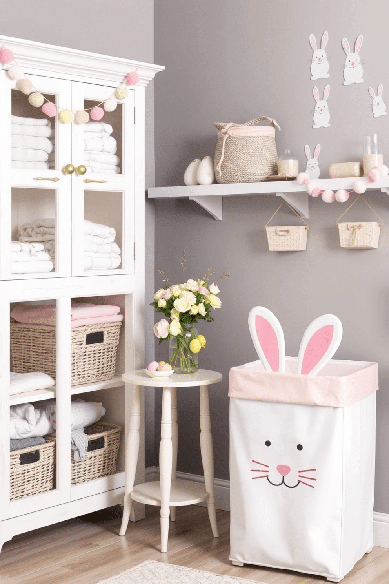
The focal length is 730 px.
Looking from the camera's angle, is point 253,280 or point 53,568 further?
point 253,280

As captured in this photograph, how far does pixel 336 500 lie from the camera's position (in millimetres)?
2350

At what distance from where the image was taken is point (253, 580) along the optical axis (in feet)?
7.83

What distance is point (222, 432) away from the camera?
317 centimetres

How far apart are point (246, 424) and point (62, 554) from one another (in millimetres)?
829

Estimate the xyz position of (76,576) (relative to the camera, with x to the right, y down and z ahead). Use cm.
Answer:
(-40, 95, 242)

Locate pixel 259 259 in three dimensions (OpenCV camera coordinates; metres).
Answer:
(0.27, -0.14, 3.04)

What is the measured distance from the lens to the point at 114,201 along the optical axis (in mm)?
2814

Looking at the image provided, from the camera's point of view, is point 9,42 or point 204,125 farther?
point 204,125

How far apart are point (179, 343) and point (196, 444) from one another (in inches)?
27.7

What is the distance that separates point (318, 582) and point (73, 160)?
5.53ft

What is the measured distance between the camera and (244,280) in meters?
3.09

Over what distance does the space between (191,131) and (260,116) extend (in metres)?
0.39

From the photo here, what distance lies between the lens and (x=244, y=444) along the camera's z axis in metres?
2.50

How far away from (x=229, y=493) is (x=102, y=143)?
156cm

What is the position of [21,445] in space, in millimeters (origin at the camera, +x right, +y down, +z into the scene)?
(-611, 541, 2562)

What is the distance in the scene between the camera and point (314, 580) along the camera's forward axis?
2.41 m

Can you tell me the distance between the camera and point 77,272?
105 inches

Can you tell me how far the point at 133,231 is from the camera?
288 centimetres

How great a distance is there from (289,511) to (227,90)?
1.75 metres
